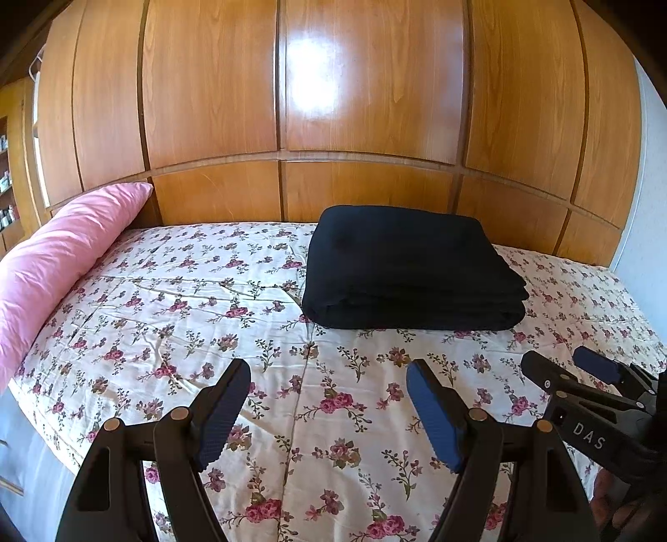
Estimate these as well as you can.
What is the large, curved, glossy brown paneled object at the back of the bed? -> A wooden headboard
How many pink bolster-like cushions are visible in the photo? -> One
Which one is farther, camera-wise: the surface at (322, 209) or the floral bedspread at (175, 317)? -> surface at (322, 209)
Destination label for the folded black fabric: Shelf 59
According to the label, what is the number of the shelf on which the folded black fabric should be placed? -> Shelf 59
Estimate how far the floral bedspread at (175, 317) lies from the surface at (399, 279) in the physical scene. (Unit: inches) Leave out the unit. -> 11.5
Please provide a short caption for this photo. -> A robotic gripper faces a folded black cloth on a bed with a floral sheet and a curved wooden headboard.
